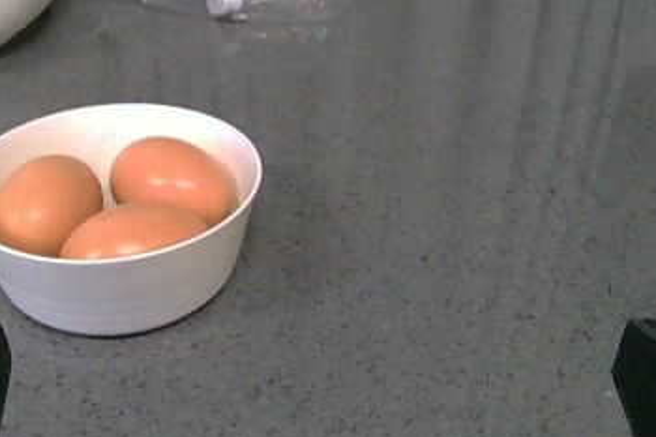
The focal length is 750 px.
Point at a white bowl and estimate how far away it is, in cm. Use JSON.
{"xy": [126, 295], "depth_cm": 25.5}
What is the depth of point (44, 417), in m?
0.247
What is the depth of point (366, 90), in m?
0.468
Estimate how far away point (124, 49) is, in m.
0.533
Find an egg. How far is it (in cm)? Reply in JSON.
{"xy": [171, 171], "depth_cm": 30.6}
